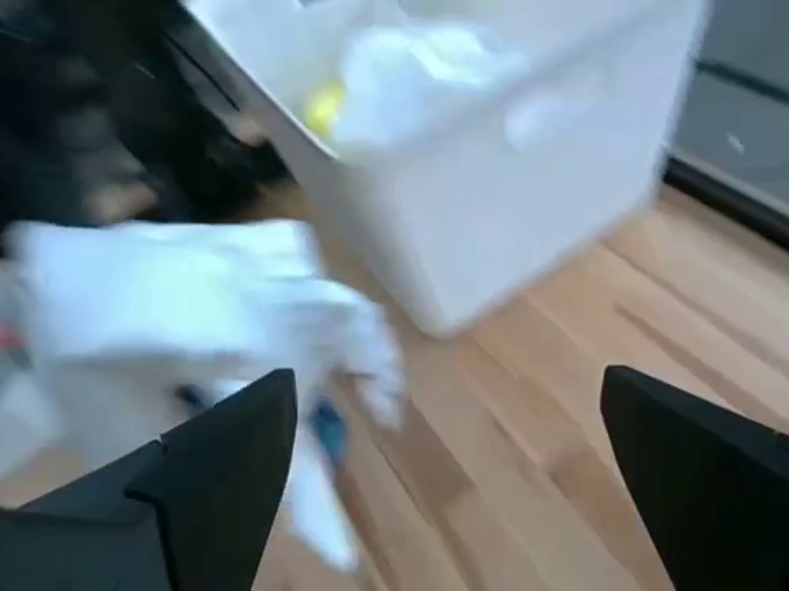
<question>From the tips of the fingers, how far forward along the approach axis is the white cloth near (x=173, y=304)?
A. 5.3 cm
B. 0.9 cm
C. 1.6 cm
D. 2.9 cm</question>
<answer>A.</answer>
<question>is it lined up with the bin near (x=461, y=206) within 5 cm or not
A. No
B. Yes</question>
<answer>B.</answer>
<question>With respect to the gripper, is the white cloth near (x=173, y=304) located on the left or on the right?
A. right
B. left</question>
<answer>B.</answer>
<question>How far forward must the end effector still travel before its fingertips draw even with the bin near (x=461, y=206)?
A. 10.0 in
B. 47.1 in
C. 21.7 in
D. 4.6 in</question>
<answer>A.</answer>
